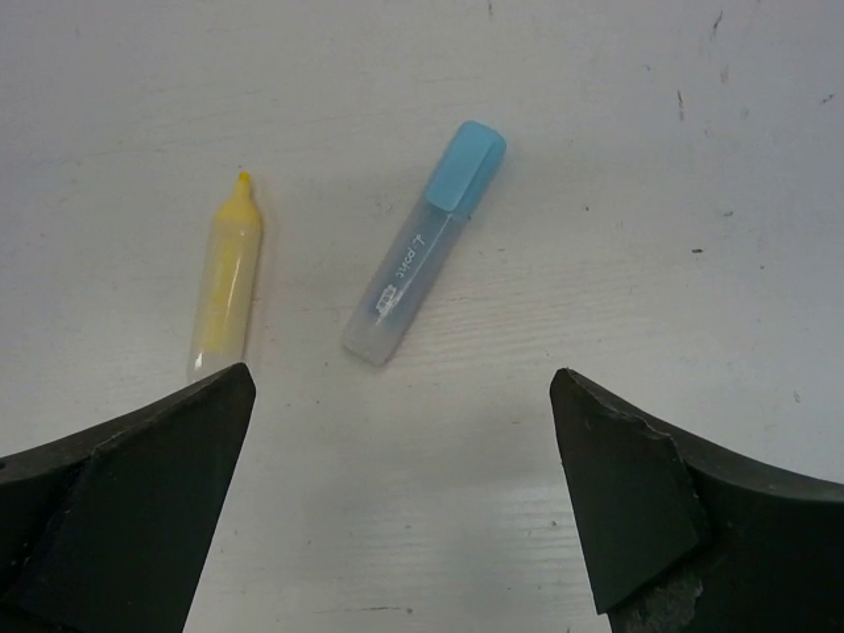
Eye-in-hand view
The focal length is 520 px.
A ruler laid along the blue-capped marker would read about 4.6in.
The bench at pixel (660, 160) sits 9.2in from the camera.
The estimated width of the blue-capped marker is 0.9in.
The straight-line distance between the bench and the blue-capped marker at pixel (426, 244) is 4.5in.
